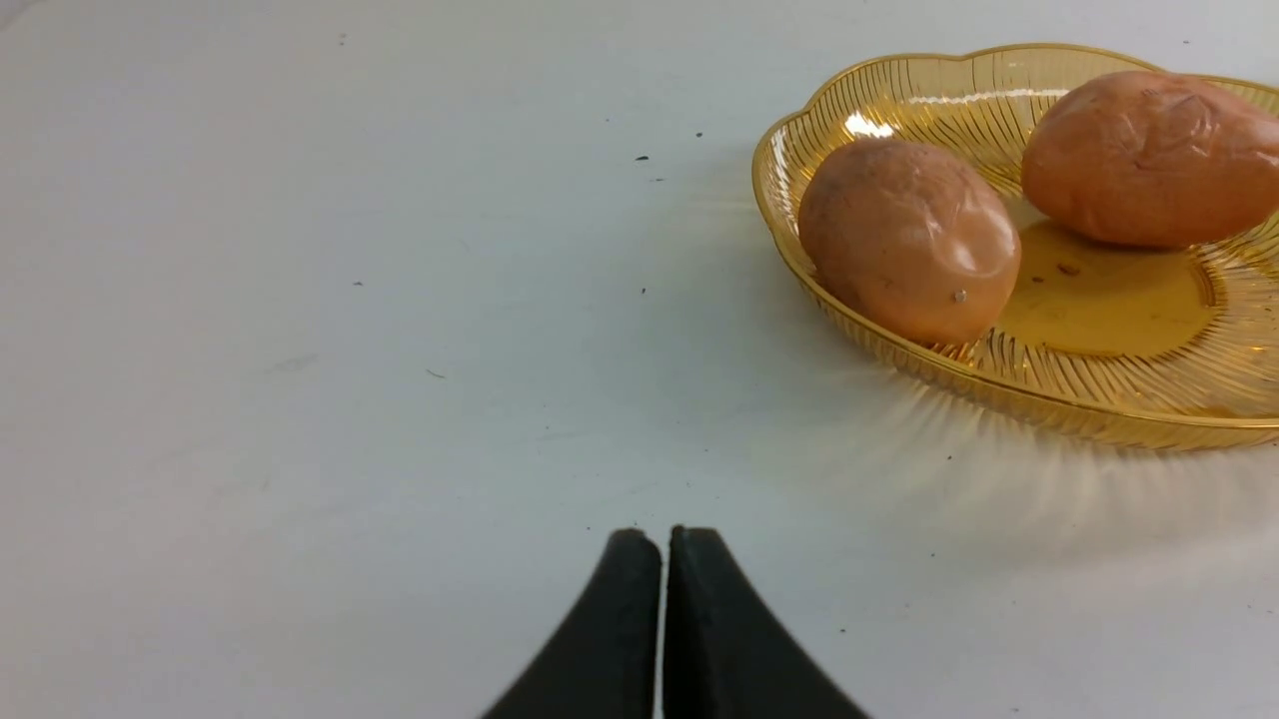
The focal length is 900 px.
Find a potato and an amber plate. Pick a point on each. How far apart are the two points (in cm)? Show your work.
Potato: pixel (1152, 151), depth ~ 30.5 cm
Amber plate: pixel (1125, 356), depth ~ 31.7 cm
Gap in the image plane ~ 6.9 cm
Depth gap = 31.7 - 30.5 = 1.2 cm
Total distance = sqrt(gap in the image plane**2 + depth gap**2) = sqrt(6.9**2 + 1.2**2) = 7.0 cm
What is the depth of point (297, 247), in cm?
36.8
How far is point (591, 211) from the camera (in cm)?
38.9
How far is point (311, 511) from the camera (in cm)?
27.2
